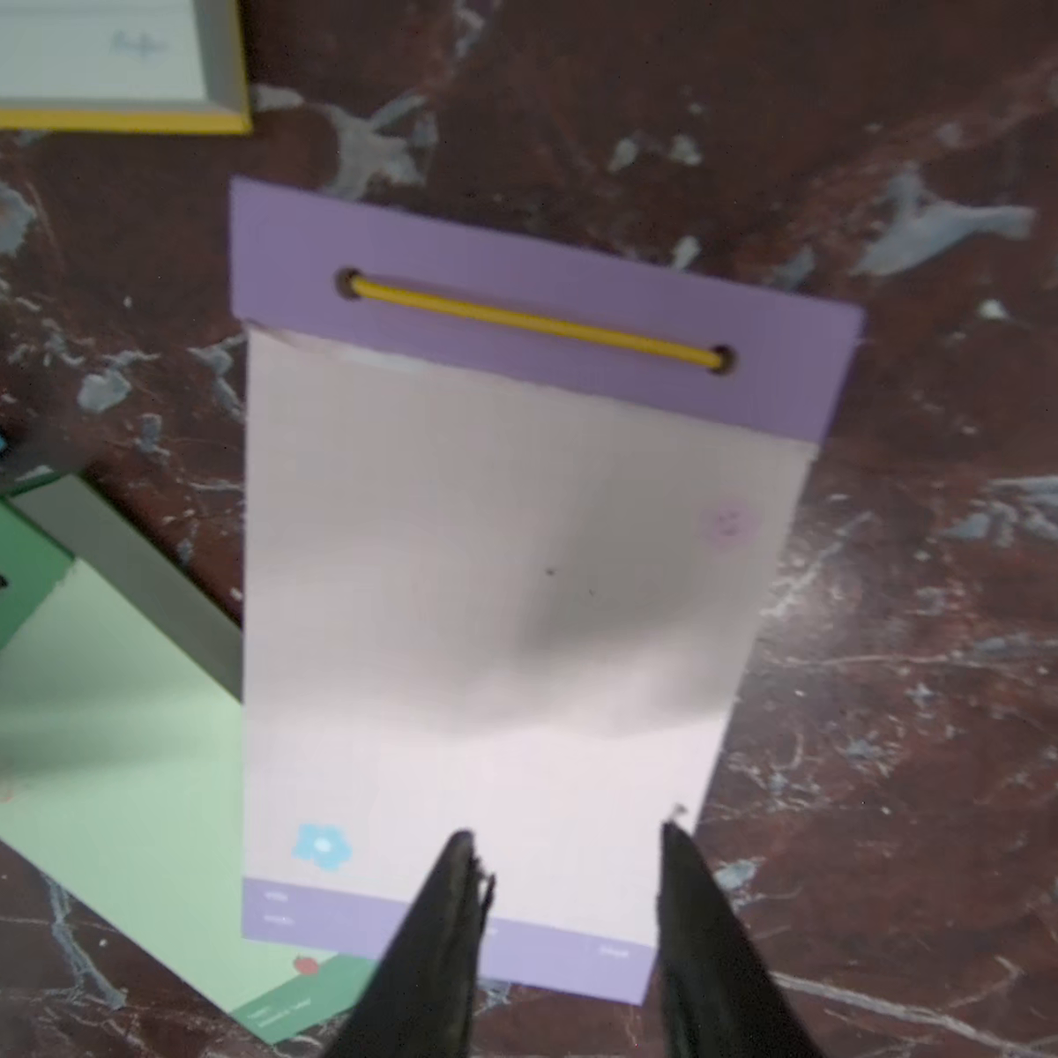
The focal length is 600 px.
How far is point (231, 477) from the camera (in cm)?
12.8
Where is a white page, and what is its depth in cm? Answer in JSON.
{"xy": [510, 560], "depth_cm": 10.3}
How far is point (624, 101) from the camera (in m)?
0.094
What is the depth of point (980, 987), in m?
0.158
